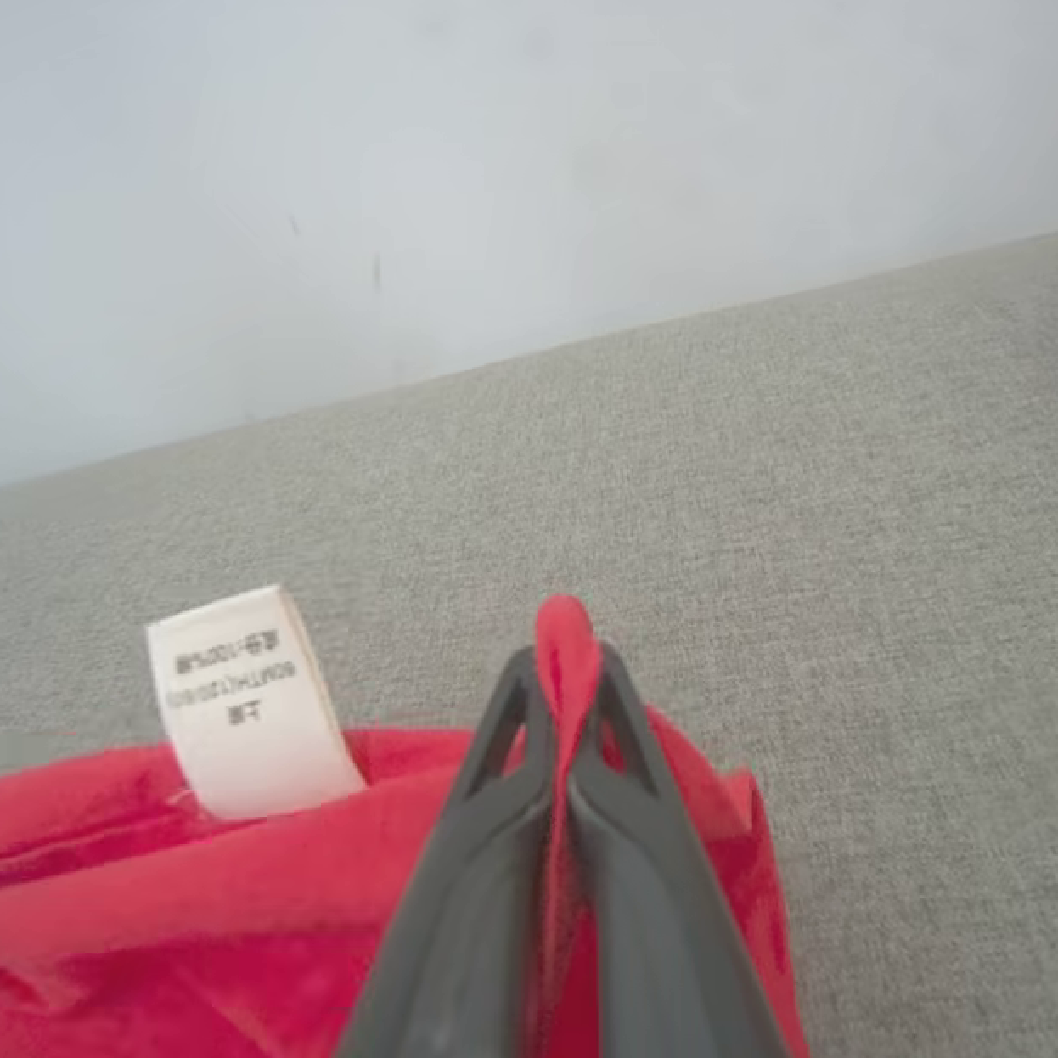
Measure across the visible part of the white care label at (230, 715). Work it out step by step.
True size: about 2.6 cm
Endpoints: (166, 740), (325, 680)
Size in pixels = sqrt((325 - 166)^2 + (740 - 680)^2) = 170 px
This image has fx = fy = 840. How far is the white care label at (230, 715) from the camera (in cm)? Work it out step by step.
Depth = focal length * true size / size in pixels = 840 * 2.6 / 170 = 12.8 cm
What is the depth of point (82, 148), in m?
0.433
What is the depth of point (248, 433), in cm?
34.8
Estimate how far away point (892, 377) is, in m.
0.255
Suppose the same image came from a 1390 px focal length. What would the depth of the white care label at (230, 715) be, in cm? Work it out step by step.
Depth = focal length * true size / size in pixels = 1390 * 2.6 / 170 = 21.3 cm
